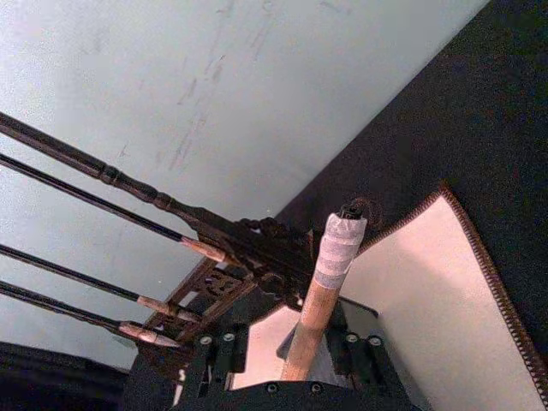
Find the real distance, not the image one, between point (443, 25) and the brush at (322, 292).
Answer: 28.4 cm
How far off is point (414, 343) from point (527, 171)?
Answer: 12.0 cm
10 cm: is the brush at (322, 292) farther than that from the camera? (Y/N)
Answer: Y
